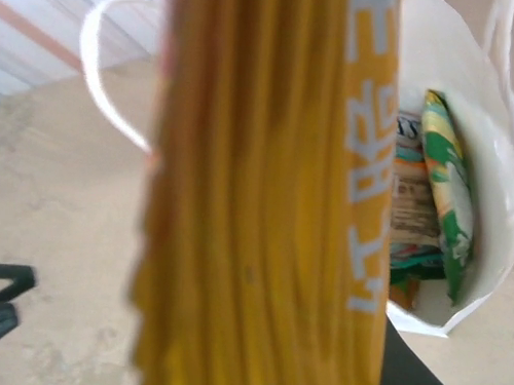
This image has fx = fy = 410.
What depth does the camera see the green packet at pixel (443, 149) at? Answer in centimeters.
about 33.0 centimeters
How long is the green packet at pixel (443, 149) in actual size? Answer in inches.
about 6.0 inches
